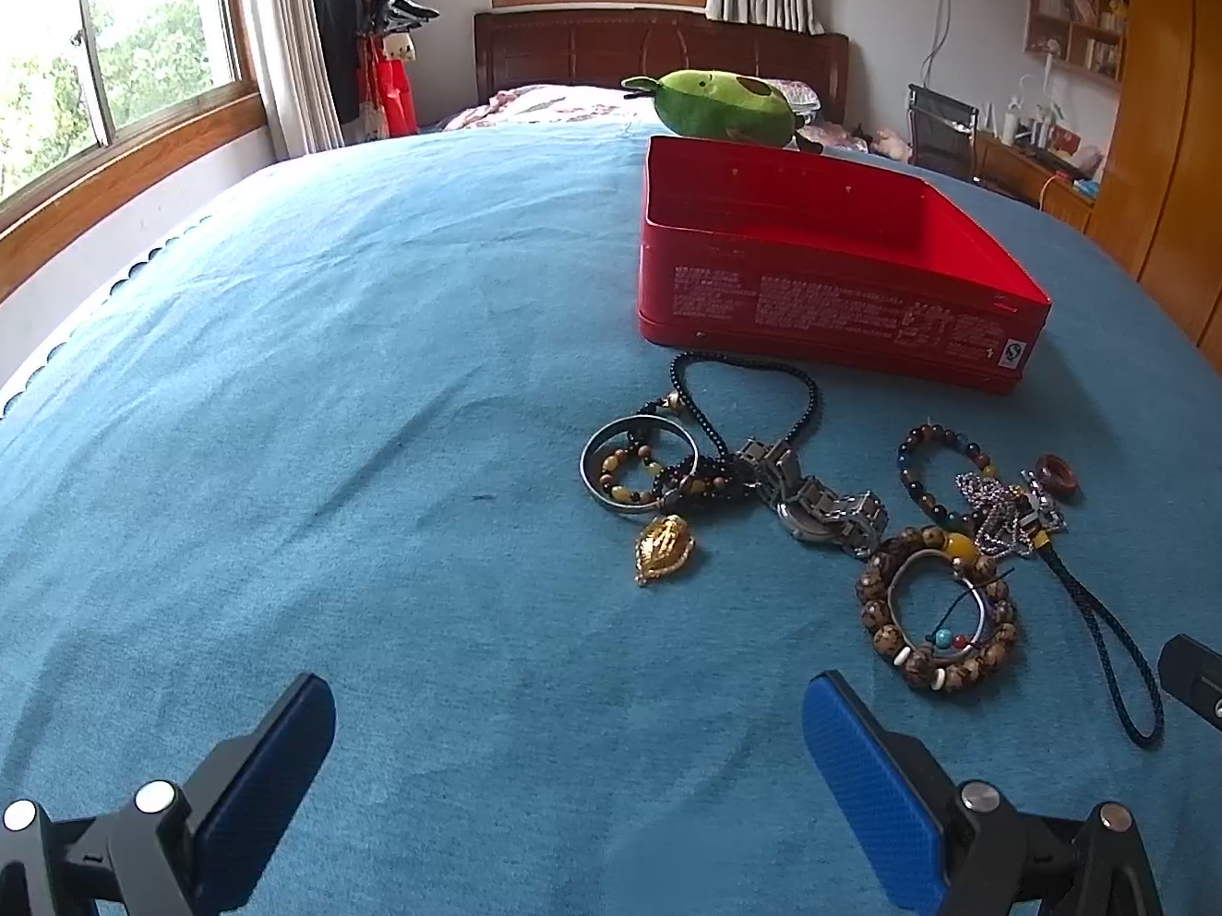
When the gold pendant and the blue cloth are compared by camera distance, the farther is the blue cloth.
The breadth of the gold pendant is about 0.9 inches.
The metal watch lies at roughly 8.3 inches from the camera.
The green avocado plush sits 21.2 inches from the camera.
